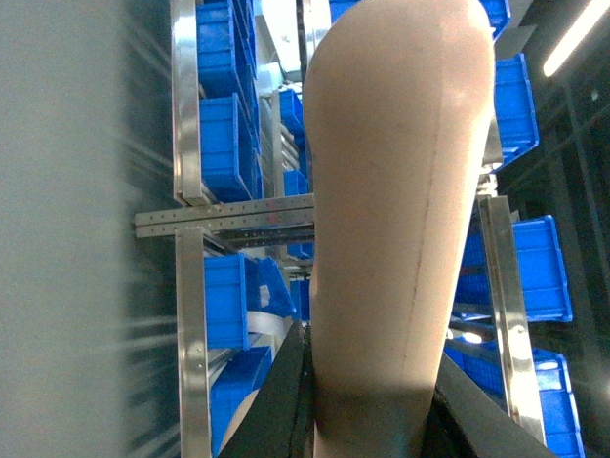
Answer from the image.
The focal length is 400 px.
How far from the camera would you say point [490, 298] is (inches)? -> 54.7
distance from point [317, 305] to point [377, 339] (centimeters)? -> 1.2
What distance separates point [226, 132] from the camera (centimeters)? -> 154.0
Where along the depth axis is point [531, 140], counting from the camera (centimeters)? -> 136.7
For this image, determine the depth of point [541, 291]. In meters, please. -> 1.337
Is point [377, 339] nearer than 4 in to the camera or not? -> Yes.
